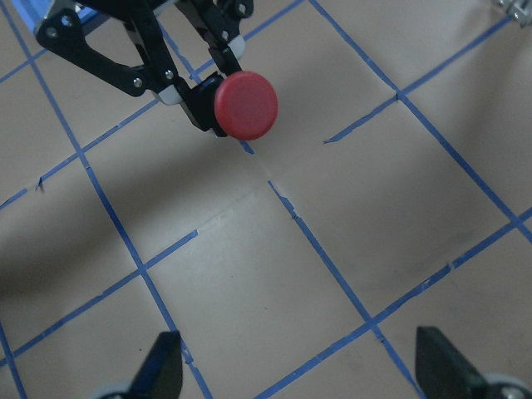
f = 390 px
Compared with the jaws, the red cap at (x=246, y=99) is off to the left.
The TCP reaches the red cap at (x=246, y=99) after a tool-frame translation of 2.5 cm to the left, 10.9 cm up and 8.2 cm forward.
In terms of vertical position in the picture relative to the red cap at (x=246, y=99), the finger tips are further down.
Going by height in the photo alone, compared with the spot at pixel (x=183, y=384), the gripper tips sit higher.
